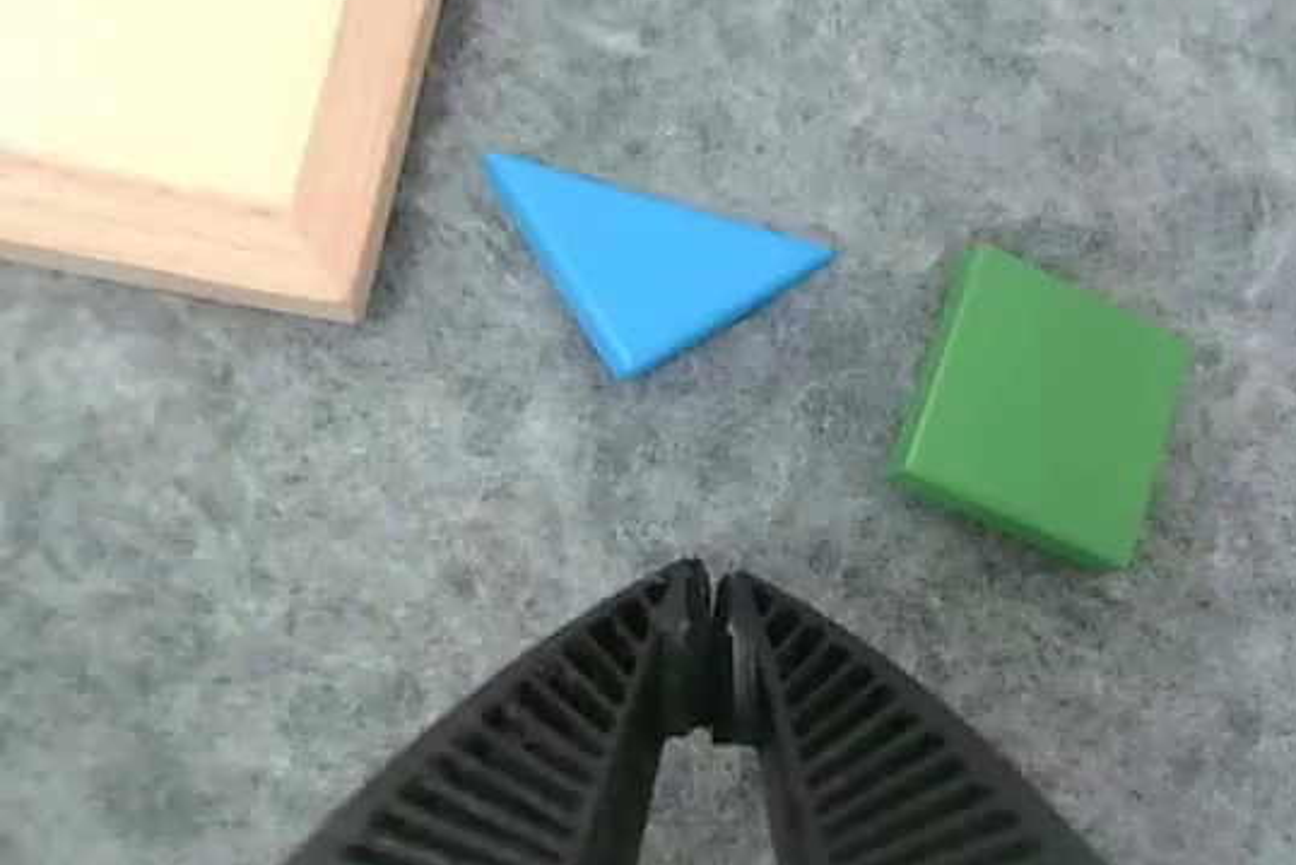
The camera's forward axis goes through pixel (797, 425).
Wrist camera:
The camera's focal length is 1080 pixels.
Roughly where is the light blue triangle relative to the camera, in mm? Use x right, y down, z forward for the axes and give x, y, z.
(-18, -20, 144)
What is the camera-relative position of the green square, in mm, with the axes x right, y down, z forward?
(34, 1, 151)
